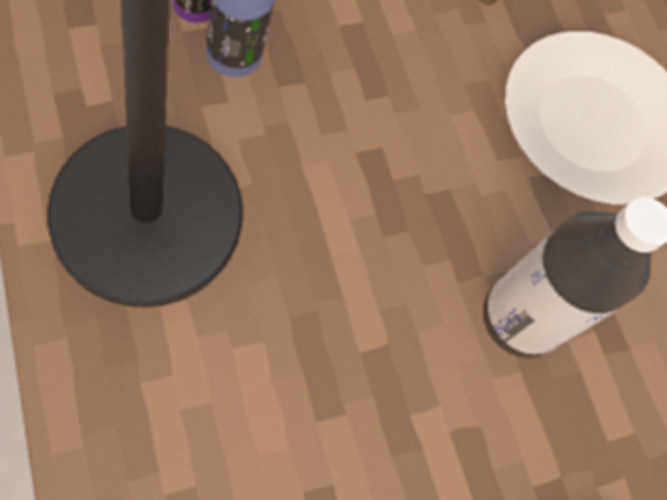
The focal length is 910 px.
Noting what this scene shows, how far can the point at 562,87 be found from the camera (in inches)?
32.89

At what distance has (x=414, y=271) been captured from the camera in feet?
2.46

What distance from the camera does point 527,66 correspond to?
0.82 metres

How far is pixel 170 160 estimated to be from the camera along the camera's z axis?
72.9 centimetres

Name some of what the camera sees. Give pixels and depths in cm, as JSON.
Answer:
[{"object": "bottle", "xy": [241, 6], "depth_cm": 68.3}]

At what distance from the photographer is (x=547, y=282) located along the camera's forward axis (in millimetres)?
631

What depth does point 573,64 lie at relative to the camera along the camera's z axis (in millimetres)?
841
